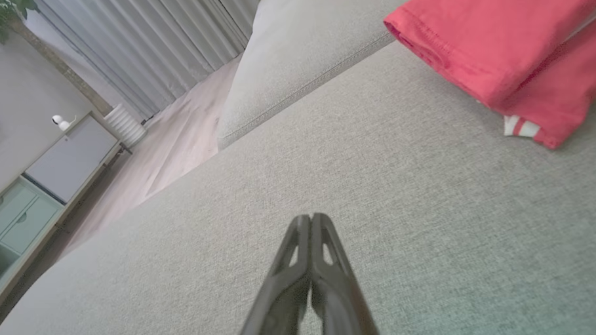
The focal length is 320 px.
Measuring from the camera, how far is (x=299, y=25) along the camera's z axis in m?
0.787

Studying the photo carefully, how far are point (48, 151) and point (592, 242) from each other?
2923 mm

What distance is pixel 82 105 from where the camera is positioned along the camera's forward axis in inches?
129.73

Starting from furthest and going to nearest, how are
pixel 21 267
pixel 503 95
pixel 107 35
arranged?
pixel 107 35 > pixel 21 267 > pixel 503 95

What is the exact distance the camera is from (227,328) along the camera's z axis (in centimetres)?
19.1

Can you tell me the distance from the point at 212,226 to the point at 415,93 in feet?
0.668

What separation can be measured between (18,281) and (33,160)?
0.793m

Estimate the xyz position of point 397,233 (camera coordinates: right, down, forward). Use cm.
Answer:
(5.4, 3.6, 17.2)

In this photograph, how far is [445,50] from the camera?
217 mm

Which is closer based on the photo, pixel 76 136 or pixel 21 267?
pixel 21 267

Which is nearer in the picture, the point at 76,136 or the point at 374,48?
the point at 374,48

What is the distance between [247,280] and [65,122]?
326.5 centimetres

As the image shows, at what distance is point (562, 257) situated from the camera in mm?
123

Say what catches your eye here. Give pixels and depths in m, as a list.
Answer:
- garment (529,28): 0.165 m

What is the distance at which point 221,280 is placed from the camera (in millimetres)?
223

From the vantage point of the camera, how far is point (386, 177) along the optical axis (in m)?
0.206

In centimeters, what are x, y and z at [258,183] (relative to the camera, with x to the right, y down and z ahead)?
(-3.6, 1.5, 29.1)

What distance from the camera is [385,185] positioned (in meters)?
0.201
